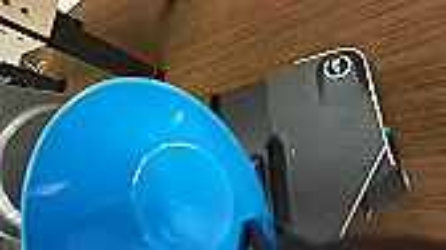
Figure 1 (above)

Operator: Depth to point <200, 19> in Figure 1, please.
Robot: ~997 mm
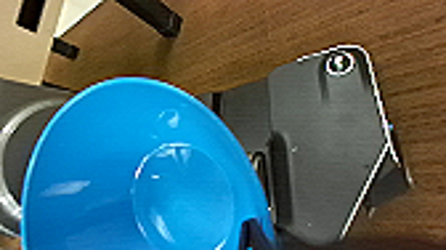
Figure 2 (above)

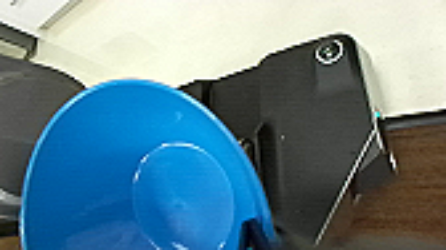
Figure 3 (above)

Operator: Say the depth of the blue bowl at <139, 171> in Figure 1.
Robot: ~203 mm
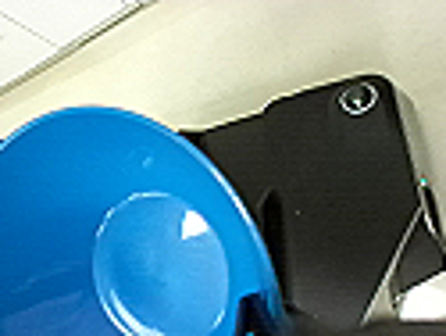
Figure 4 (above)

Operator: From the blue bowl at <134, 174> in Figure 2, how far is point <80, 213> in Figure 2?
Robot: ~47 mm
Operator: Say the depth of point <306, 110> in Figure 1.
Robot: ~550 mm
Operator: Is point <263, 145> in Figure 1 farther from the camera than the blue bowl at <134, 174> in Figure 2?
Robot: yes
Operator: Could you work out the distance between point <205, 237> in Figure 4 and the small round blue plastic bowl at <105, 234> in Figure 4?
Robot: ~69 mm
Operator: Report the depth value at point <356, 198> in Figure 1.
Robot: ~431 mm
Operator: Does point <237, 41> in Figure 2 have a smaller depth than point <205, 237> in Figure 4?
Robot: no
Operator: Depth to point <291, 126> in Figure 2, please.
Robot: ~555 mm
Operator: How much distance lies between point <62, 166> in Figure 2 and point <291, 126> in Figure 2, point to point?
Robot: ~471 mm
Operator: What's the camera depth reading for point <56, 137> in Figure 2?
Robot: ~163 mm
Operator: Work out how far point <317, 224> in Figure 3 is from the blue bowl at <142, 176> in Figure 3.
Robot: ~352 mm
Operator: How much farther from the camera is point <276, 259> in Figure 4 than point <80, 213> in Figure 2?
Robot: 333 mm
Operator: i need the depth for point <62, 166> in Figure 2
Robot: ~172 mm
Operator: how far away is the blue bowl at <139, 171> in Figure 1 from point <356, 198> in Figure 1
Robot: ~398 mm
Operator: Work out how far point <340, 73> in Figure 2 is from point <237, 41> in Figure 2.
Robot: ~466 mm
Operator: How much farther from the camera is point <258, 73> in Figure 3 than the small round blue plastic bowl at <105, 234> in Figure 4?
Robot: 417 mm
